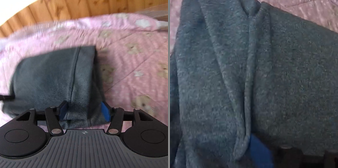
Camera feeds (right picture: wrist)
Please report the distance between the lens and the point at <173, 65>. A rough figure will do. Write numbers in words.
Six inches

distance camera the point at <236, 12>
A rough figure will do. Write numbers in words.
Seven inches

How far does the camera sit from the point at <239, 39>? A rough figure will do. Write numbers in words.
Seven inches

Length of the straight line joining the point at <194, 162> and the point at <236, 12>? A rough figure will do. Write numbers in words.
Five inches

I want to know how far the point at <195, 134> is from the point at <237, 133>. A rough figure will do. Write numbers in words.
One inch

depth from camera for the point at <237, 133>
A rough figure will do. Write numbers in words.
Six inches

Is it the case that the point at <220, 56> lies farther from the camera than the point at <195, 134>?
Yes

